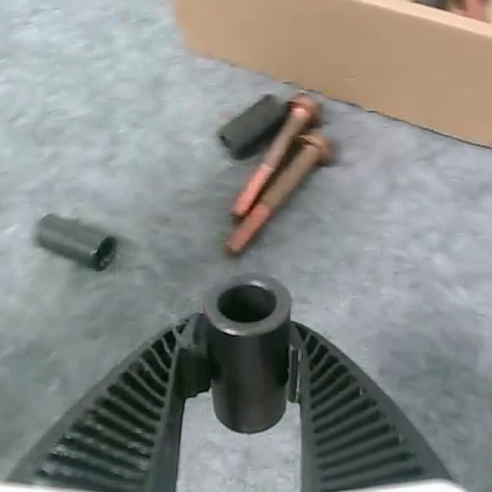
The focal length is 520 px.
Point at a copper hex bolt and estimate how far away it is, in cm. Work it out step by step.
Pixel: (304, 114)
Edges: (237, 198), (312, 99)
Apparent size = sqrt((312 - 237)^2 + (198 - 99)^2) = 124 px
True size ≈ 6.4 cm
Depth = focal length * true size / apparent size = 520 * 6.4 / 124 = 26.8 cm
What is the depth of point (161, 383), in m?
0.104
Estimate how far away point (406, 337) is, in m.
0.228
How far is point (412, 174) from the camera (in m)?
0.262
